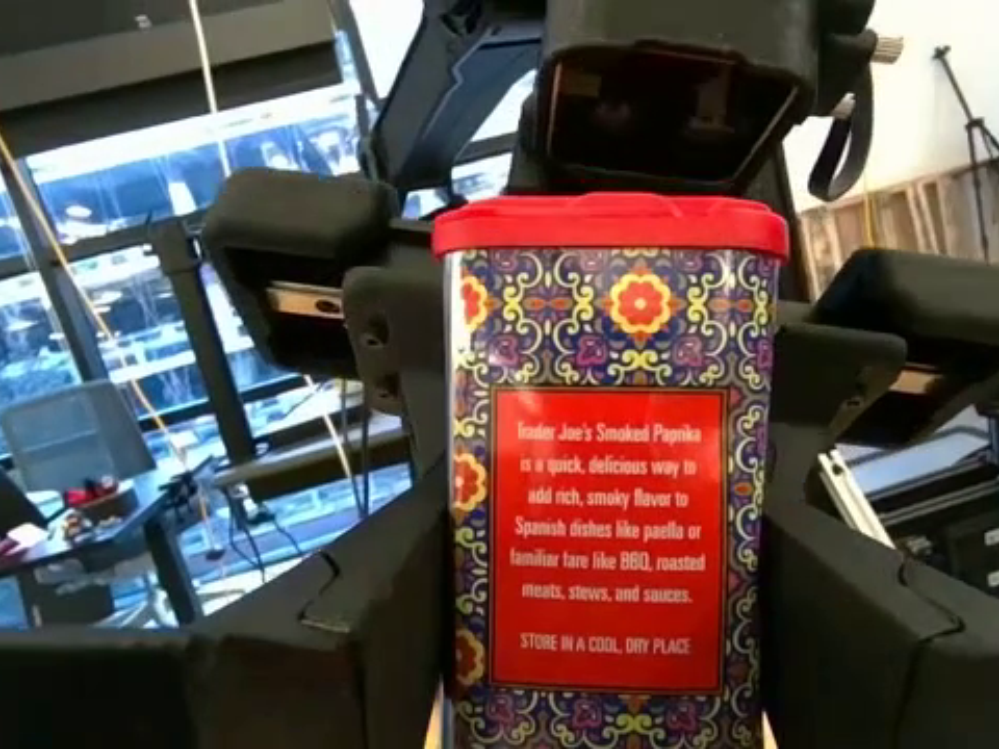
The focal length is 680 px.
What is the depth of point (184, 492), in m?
2.094
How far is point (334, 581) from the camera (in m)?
0.067
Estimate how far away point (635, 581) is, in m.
0.083
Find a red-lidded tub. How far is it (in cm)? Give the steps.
Location: (612, 283)
Edges: (452, 471), (762, 471)
Size in the image = 762 - 452 = 310 px
True size ≈ 3.9 cm
Depth = focal length * true size / size in the image = 680 * 3.9 / 310 = 8.6 cm
